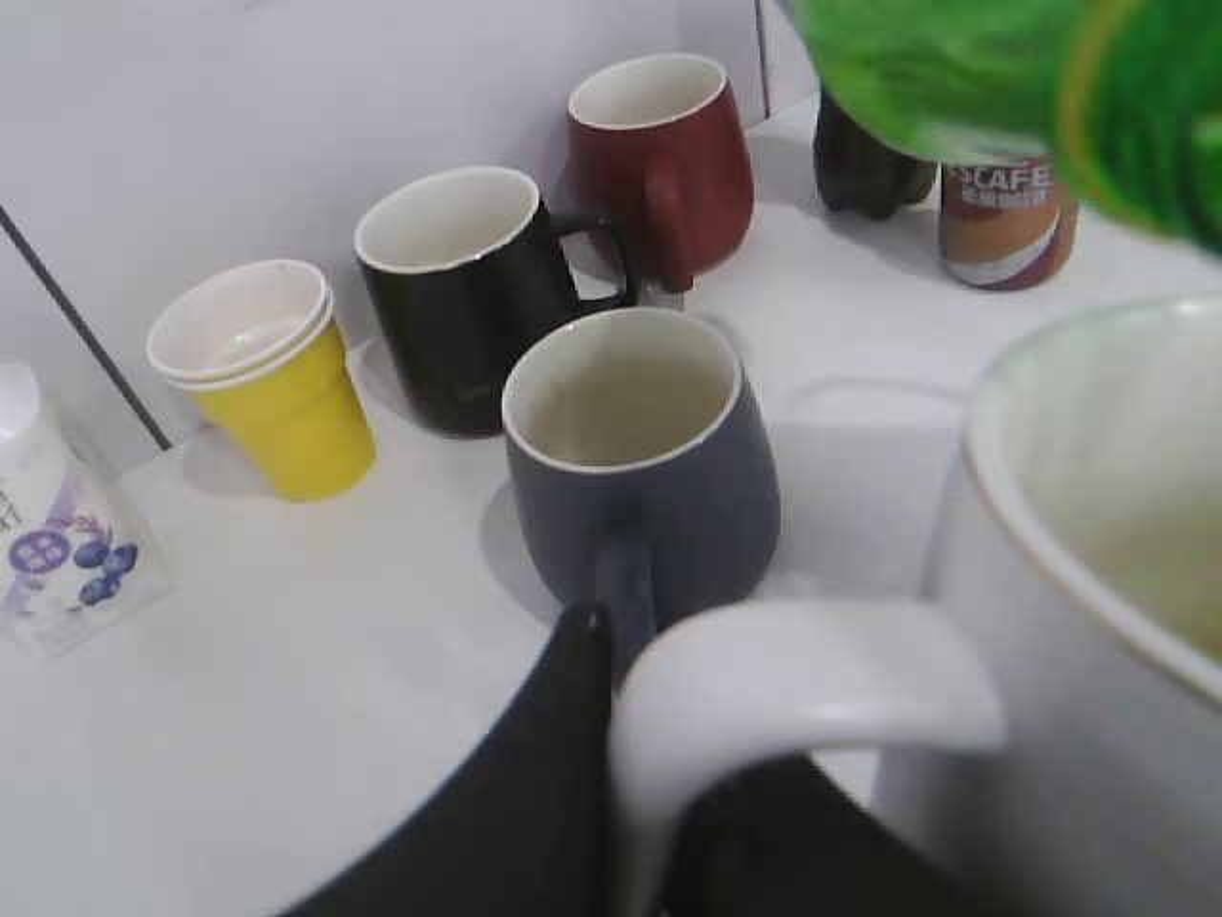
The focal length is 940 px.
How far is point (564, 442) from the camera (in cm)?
32.6
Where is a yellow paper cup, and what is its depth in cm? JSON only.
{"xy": [270, 373], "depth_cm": 35.4}
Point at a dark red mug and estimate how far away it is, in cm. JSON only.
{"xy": [659, 161], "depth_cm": 43.0}
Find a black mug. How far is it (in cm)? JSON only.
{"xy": [468, 287], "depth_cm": 37.3}
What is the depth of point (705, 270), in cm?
47.5
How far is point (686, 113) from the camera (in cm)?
42.7
